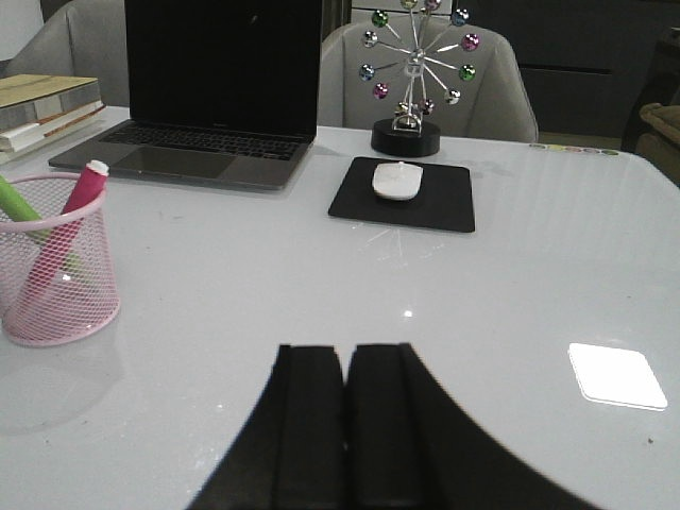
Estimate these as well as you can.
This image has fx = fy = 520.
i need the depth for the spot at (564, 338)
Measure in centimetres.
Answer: Roughly 41.0 centimetres.
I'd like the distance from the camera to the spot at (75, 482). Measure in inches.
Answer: I'd estimate 11.1 inches.
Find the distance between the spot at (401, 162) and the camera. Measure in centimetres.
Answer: I'd estimate 68.0 centimetres.
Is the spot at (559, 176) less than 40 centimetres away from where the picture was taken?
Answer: No.
